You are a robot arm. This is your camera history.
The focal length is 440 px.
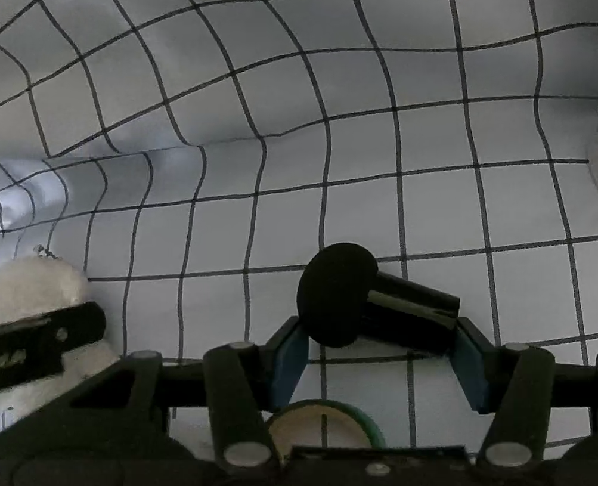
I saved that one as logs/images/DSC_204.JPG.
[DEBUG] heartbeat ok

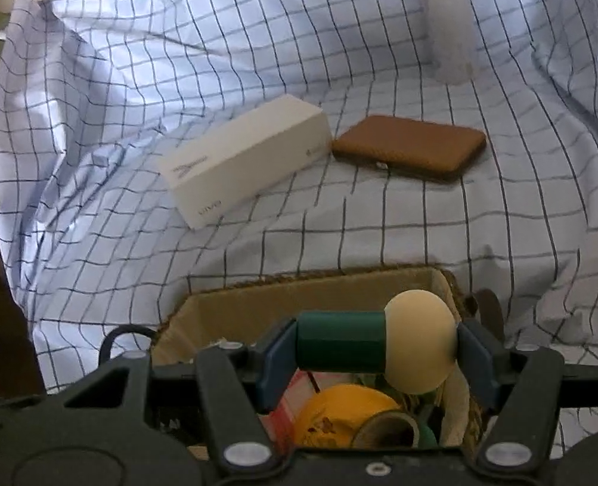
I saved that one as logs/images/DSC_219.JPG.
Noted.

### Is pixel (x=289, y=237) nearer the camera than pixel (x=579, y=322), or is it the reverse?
Pixel (x=579, y=322).

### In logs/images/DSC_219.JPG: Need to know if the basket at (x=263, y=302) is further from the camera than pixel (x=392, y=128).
No.

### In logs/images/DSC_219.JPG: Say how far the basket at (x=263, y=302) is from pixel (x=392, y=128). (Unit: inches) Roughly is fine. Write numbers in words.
Nine inches.

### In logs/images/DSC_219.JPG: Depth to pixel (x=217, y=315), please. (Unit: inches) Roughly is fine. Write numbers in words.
Fifteen inches.

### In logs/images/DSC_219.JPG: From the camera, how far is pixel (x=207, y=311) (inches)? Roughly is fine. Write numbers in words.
Fifteen inches.

